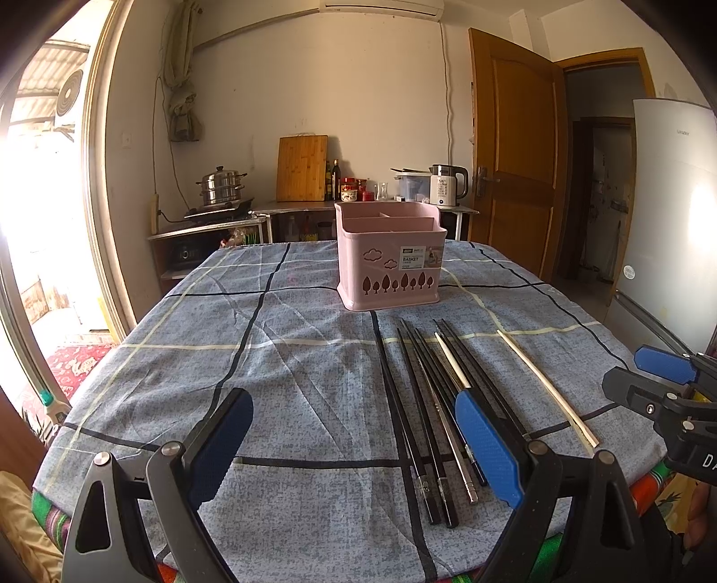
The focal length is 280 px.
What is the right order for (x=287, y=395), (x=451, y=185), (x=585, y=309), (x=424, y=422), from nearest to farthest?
(x=424, y=422) < (x=287, y=395) < (x=451, y=185) < (x=585, y=309)

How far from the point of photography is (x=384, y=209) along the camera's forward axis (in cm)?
41.8

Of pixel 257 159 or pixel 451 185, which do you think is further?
pixel 257 159

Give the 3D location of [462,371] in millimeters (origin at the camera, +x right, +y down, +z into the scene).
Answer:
(111, 59, 267)

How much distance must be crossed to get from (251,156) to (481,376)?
1836 mm

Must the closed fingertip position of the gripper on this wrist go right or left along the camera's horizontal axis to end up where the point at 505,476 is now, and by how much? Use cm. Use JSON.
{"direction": "right", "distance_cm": 4.4}

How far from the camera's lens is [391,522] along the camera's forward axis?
13.7 centimetres

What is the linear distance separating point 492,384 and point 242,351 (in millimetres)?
274

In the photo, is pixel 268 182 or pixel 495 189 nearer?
pixel 495 189

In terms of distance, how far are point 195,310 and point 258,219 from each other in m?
1.01

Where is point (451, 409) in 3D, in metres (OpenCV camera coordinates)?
(0.084, 0.084, 0.222)

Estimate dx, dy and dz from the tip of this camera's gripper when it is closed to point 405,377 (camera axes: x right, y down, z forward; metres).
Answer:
(0.049, 0.028, 0.133)

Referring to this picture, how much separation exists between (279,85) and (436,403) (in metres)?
1.96

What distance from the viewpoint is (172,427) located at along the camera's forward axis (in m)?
0.19

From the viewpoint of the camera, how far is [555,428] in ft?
0.61

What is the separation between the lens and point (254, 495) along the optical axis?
0.494 ft

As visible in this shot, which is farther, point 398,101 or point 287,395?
point 398,101

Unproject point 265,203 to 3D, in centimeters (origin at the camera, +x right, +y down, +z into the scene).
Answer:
(-56.2, -68.8, 155.5)

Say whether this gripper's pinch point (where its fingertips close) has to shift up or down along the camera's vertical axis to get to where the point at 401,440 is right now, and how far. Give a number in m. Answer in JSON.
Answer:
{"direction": "down", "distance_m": 0.064}

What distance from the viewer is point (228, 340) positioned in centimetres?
31.7

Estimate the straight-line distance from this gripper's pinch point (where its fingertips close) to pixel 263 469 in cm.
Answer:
11.0

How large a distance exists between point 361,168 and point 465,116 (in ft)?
2.81

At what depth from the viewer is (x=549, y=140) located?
3.872ft

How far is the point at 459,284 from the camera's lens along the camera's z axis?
0.46 meters

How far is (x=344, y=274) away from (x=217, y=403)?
0.25 meters

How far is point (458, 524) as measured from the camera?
13.0 cm

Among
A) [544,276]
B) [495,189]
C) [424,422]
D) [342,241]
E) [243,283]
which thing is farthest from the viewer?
[544,276]
